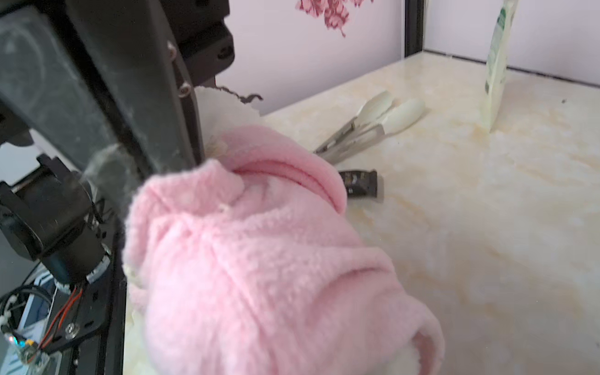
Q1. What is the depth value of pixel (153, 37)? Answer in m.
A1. 0.070

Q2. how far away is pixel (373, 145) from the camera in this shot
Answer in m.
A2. 0.497

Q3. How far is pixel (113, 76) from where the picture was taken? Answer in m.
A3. 0.068

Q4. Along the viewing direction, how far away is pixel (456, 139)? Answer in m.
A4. 0.475

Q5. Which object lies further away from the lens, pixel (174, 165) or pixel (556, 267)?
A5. pixel (556, 267)

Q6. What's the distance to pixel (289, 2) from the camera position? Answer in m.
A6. 0.640

